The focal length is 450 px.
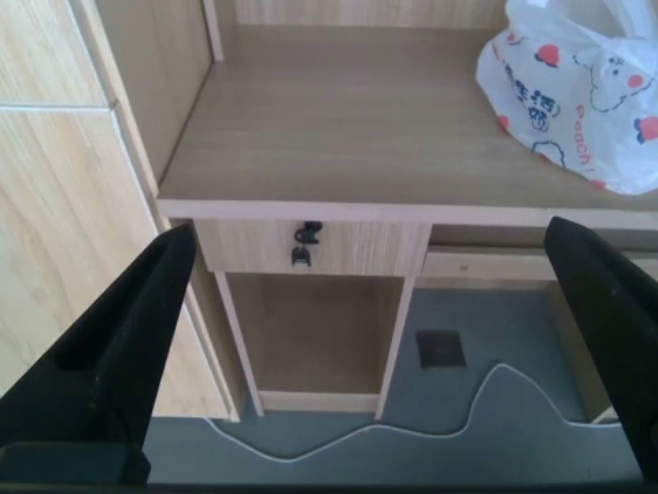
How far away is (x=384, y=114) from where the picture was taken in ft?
2.01

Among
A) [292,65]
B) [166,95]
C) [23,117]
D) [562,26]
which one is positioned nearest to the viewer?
[23,117]

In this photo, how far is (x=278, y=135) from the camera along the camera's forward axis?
1.886 ft

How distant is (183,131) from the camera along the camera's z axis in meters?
0.57

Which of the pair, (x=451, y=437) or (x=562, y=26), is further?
(x=451, y=437)

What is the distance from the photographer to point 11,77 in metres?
0.40

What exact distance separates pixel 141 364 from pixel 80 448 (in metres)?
0.03

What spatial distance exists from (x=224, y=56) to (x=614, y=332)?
0.70m

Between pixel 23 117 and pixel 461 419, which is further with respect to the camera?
pixel 461 419

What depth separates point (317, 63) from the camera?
696mm

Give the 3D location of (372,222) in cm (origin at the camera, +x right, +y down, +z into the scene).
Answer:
(5.0, -2.7, 52.9)

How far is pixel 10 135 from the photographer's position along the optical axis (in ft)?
1.44

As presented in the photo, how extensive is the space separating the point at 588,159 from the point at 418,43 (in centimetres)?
37.7

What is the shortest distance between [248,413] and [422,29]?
84.0 cm

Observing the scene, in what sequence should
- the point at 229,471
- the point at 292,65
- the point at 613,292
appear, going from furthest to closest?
the point at 229,471
the point at 292,65
the point at 613,292

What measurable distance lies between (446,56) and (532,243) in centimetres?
32.8

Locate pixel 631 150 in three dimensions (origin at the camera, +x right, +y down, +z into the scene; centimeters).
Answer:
(30.0, -9.6, 45.9)

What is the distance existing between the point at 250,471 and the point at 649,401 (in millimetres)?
981

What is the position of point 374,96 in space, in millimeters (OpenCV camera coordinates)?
(64, -208, 641)

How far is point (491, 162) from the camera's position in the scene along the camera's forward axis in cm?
55.1

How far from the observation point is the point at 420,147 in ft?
1.86

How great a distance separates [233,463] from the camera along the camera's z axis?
0.95 meters

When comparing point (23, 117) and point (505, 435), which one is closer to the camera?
point (23, 117)
